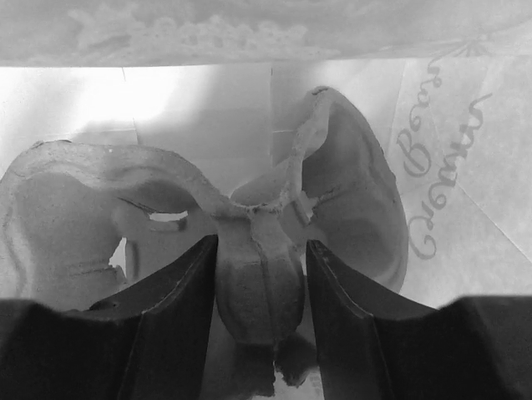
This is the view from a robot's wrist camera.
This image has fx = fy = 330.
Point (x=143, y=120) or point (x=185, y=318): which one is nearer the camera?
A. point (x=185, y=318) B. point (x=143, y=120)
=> A
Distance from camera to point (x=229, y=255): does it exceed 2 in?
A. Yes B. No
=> A
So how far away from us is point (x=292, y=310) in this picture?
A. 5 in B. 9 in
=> A
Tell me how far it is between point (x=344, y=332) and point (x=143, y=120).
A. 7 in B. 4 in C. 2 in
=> A
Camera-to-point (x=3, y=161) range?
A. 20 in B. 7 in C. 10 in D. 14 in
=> B
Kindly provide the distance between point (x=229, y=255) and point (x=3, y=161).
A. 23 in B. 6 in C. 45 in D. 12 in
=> B
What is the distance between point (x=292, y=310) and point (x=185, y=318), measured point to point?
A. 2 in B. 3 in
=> A
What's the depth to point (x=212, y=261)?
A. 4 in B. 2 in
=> A
